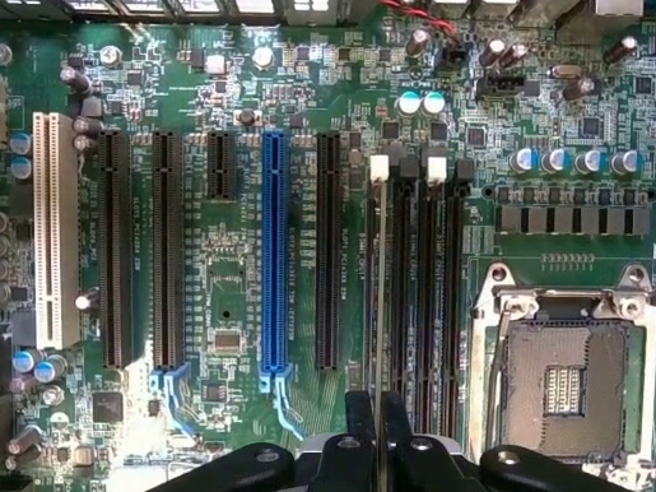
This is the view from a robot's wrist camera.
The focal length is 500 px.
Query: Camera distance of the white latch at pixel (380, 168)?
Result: 17.9 cm
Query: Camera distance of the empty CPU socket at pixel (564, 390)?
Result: 19.8 cm
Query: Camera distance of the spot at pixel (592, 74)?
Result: 19.6 cm
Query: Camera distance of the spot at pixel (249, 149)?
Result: 19.6 cm
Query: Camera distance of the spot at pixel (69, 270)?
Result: 18.7 cm
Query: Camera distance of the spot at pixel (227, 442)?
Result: 19.9 cm
